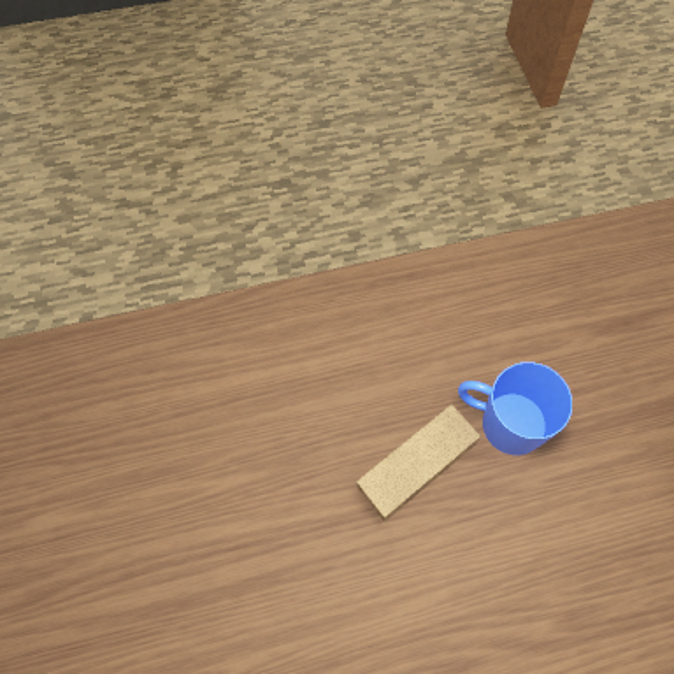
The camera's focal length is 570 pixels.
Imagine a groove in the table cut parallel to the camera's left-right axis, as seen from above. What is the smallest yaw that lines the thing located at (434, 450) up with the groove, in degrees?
37 deg
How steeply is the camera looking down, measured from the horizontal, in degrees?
65 deg
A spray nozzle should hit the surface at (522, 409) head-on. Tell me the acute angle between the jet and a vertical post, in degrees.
1 deg
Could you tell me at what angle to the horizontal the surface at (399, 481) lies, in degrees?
0 deg
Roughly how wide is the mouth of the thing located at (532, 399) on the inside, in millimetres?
82 millimeters
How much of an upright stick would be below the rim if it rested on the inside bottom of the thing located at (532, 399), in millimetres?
91 millimeters
